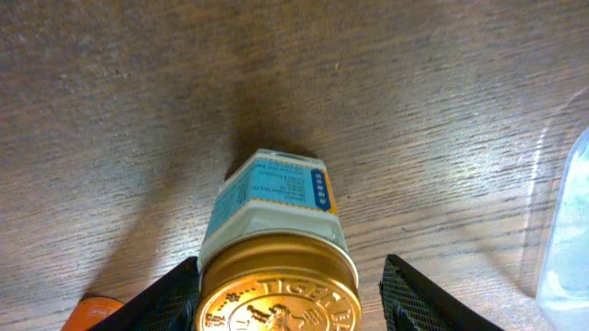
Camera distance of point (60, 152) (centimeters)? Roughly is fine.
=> 10 cm
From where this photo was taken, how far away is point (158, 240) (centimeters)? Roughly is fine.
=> 13 cm
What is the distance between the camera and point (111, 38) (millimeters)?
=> 87 mm
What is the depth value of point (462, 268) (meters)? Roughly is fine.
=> 0.14 m
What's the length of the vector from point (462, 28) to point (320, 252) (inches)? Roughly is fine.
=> 3 in
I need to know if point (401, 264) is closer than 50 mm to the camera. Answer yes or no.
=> No
